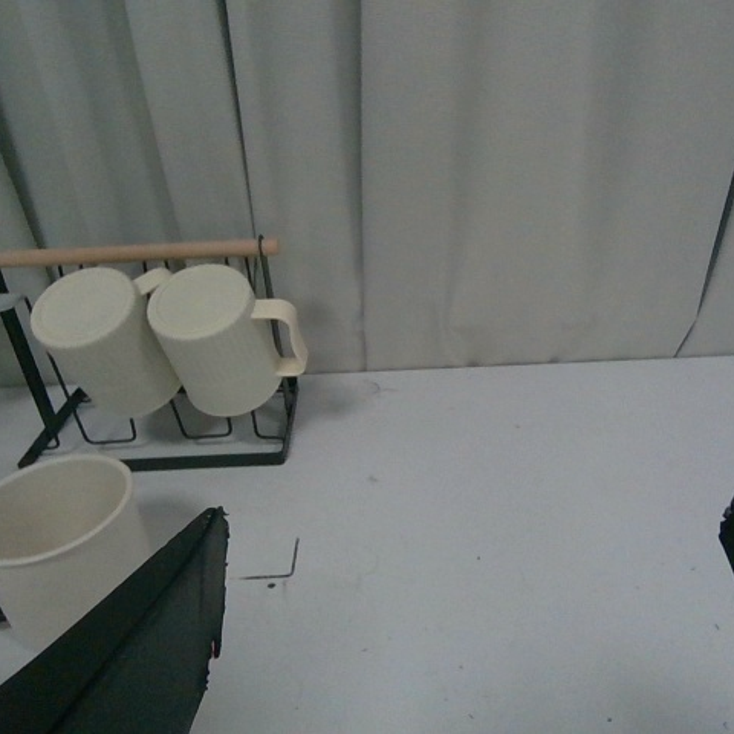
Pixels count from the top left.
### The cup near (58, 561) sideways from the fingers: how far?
Should be 7.7 in left.

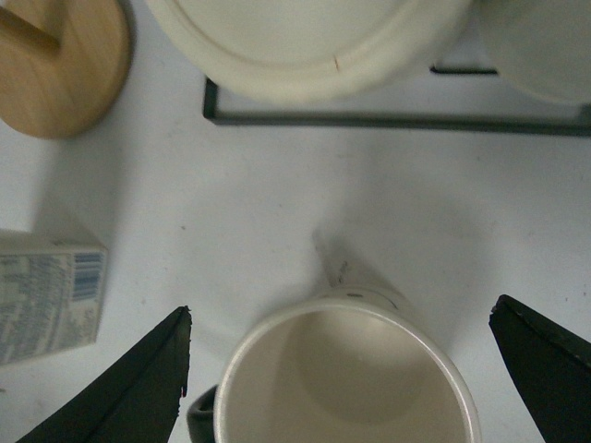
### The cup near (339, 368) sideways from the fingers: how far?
Should be 0.7 in right.

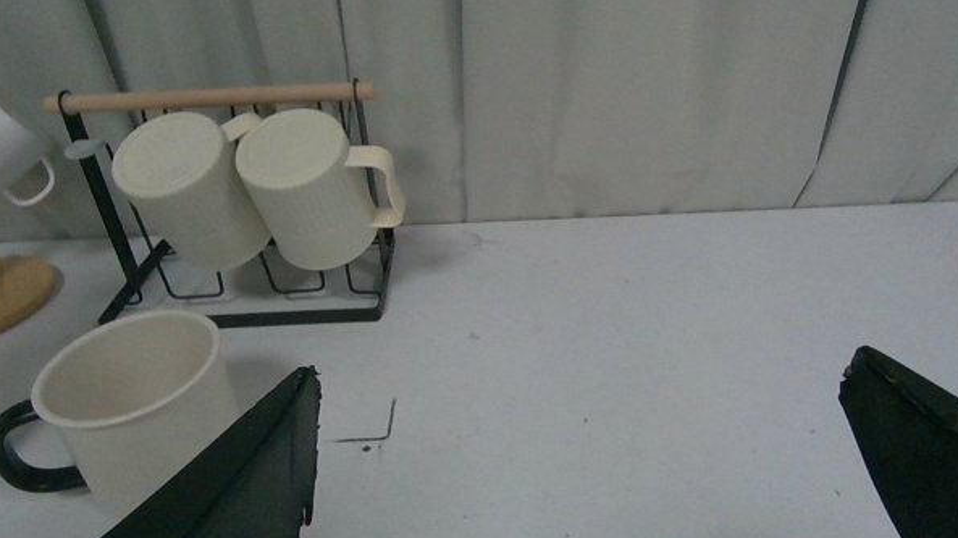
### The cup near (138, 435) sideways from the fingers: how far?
Should be 7.9 in left.

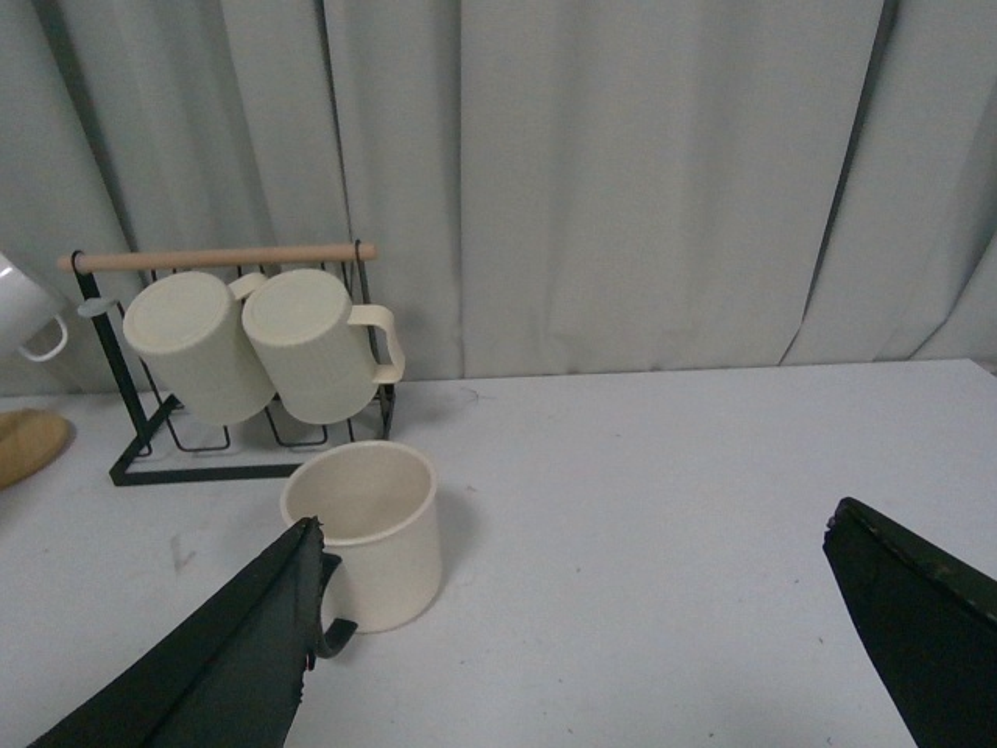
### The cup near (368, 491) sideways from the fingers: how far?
Should be 4.0 in left.

